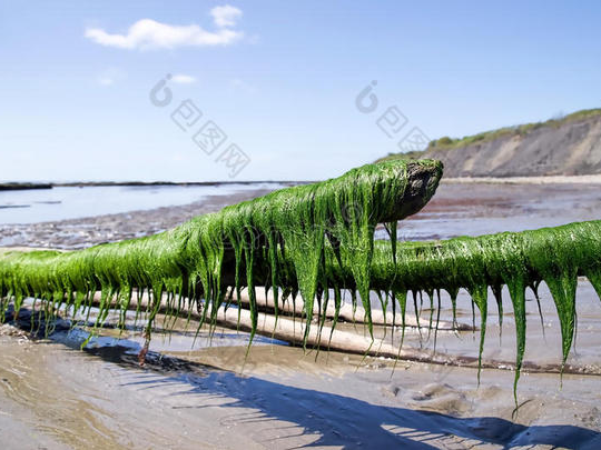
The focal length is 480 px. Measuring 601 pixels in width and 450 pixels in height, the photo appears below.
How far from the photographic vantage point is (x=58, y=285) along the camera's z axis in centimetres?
527

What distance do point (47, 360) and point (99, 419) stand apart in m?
1.89

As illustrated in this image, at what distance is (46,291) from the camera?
5.54m

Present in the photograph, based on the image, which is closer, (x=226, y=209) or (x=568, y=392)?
(x=226, y=209)

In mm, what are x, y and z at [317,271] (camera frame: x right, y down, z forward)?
(109, 295, 3051)

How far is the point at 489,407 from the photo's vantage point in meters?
4.22

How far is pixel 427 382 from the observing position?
15.9 feet

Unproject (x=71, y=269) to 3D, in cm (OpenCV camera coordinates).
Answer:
(-239, 47, 506)

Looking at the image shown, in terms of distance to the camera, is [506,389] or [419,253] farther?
[506,389]

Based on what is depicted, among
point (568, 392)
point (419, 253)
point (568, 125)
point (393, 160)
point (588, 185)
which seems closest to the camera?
point (393, 160)

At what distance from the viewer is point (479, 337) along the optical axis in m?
6.22

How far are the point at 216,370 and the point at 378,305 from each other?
3733 millimetres

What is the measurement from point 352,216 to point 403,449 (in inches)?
75.0

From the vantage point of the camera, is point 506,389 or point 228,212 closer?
point 228,212

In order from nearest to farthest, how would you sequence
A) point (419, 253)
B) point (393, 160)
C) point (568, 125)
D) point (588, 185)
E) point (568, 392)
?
point (393, 160), point (419, 253), point (568, 392), point (588, 185), point (568, 125)

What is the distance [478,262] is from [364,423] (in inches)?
70.8

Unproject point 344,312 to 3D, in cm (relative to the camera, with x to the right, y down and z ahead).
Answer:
(66, 133, 731)

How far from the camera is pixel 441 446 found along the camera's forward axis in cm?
358

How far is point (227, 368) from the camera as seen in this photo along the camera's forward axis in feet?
17.5

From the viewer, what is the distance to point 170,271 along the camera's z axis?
3.94 m

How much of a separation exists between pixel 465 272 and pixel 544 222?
1675cm

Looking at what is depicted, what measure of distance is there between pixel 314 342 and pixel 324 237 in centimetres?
323

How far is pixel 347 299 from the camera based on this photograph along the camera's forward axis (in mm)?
8558
